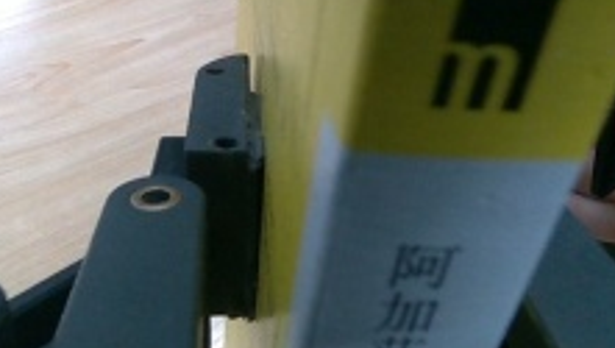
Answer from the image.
Checking the spot at column 45, row 37 against the spot at column 608, row 51, the farther from the camera turns out to be the spot at column 45, row 37.
Going straight from the spot at column 413, row 238 to the spot at column 73, row 229 covers 26.9 cm.
In the real scene, the spot at column 134, row 271 and the spot at column 137, row 90 are separated by 35.6 cm, point to point.
Relative to the camera, the spot at column 134, row 271 sits at a depth of 6.3 cm.
The estimated depth of the spot at column 413, row 238 from the camera is 5.1 cm.
As far as I can tell, the spot at column 602, row 193 is 17.0 cm from the camera.
The spot at column 608, row 51 lies at a distance from the spot at column 45, row 37 of about 44.9 cm.
